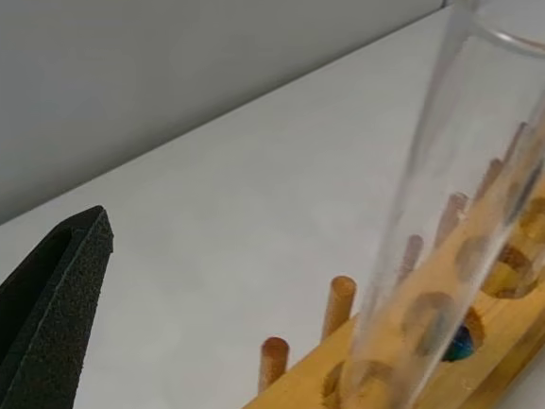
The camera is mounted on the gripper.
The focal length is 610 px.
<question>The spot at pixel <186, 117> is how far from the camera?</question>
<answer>36.6 cm</answer>
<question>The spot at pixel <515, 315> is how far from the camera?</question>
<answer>16.6 cm</answer>
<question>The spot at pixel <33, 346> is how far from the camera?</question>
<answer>8.6 cm</answer>
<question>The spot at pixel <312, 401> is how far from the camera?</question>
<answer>14.3 cm</answer>
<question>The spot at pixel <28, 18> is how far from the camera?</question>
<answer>26.9 cm</answer>
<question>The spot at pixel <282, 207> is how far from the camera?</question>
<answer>31.7 cm</answer>
